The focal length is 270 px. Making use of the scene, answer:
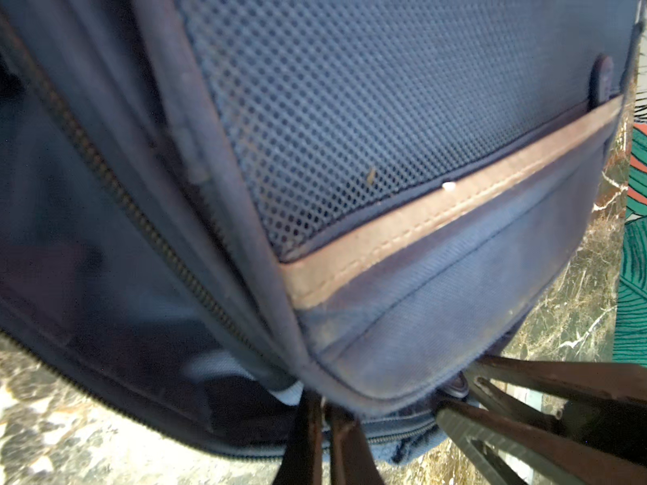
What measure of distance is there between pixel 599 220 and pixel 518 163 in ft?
1.436

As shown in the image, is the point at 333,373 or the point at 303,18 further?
the point at 333,373

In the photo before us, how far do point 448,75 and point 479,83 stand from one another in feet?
0.042

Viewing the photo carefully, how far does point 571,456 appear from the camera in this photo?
0.098 meters

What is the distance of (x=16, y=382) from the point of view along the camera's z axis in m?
0.107

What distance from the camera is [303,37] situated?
49 millimetres

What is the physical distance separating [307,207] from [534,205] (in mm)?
89

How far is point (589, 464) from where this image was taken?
0.313 ft

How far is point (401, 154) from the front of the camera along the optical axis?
0.062 meters

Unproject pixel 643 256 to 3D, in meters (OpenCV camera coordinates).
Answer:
(0.563, 0.024, 0.472)

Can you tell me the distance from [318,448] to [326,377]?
0.56 inches

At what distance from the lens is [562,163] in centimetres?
10.1

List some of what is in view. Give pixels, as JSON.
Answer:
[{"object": "zipper track", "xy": [121, 197]}]

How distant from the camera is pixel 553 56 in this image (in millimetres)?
88

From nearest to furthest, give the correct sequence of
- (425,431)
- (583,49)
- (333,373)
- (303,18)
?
(303,18) → (333,373) → (583,49) → (425,431)

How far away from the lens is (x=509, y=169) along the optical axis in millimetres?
81

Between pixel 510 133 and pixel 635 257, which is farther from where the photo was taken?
pixel 635 257

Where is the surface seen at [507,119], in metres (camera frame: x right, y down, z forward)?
(0.055, -0.035, 0.080)
